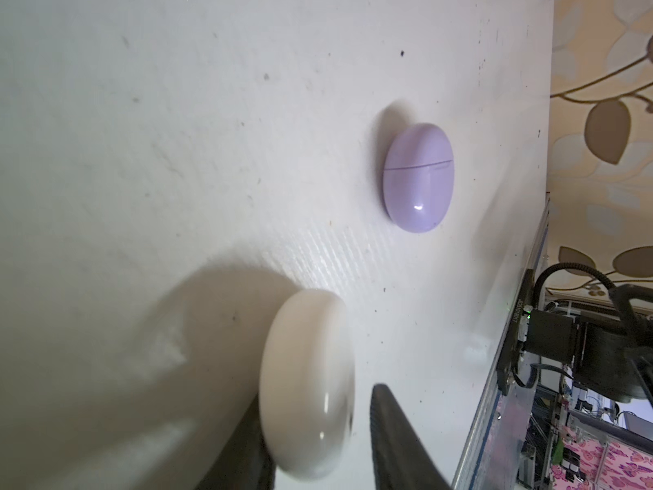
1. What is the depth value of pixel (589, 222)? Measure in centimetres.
56.9 centimetres
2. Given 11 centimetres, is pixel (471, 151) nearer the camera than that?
no
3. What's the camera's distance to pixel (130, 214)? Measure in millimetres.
61 millimetres
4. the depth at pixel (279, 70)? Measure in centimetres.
8.3 centimetres
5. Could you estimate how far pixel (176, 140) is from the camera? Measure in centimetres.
6.6 centimetres
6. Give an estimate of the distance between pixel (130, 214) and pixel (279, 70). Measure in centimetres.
5.7 centimetres
